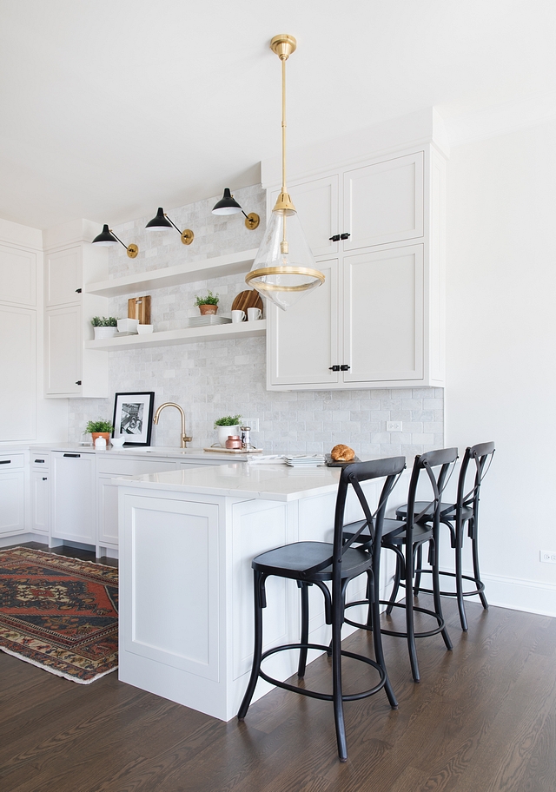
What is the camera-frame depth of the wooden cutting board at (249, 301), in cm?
432.8
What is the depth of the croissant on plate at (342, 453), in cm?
297.7
